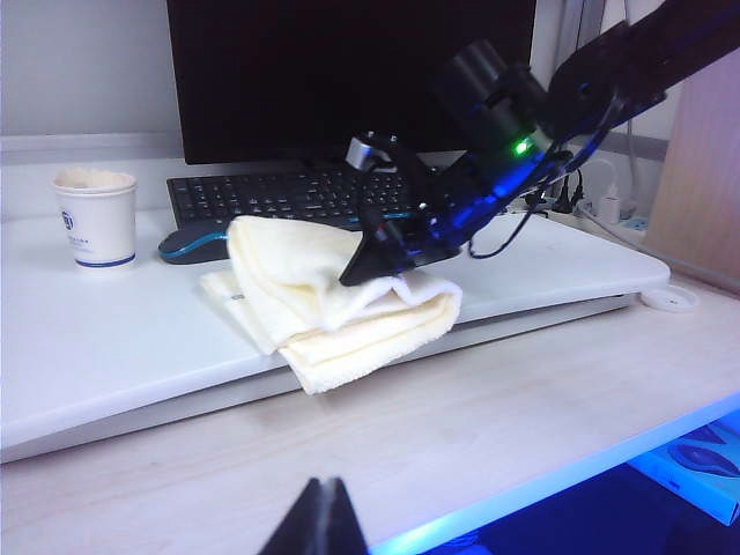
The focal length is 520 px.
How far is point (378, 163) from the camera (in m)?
0.483
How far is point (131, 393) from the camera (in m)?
0.356
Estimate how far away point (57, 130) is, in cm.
67.8
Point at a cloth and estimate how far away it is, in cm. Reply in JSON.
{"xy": [335, 332], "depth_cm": 41.3}
